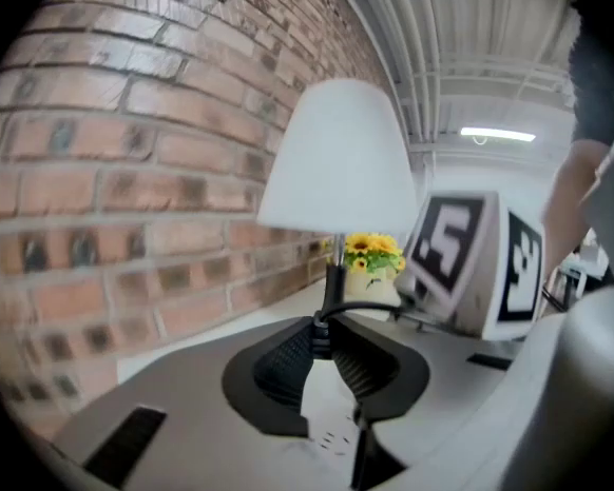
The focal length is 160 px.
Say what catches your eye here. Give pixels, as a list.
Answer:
- cord (369, 306)
- white power strip (331, 435)

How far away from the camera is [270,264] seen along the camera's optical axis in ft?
1.126

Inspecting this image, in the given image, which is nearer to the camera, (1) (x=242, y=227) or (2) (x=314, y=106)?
(2) (x=314, y=106)

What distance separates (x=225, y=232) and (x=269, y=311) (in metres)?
0.182

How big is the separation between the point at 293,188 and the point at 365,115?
0.356 ft

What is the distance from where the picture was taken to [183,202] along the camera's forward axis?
7.60 inches

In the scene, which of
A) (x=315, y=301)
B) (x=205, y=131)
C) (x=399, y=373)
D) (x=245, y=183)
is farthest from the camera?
(x=315, y=301)

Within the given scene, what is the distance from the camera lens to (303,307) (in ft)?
1.082

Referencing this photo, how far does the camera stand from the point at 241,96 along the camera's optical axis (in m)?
0.219

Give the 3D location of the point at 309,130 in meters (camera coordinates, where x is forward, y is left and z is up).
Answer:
(0.126, -0.001, 0.107)

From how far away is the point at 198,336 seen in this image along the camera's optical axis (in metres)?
0.219

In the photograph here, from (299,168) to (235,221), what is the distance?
188 millimetres

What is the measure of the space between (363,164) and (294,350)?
15.0cm

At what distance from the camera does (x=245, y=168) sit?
0.265 metres

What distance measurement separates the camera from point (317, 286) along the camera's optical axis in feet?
1.382

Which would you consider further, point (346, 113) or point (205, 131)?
point (205, 131)

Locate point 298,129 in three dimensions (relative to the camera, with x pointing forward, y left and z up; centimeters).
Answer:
(12.8, 1.0, 11.0)

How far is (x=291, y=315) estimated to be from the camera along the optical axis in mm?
304
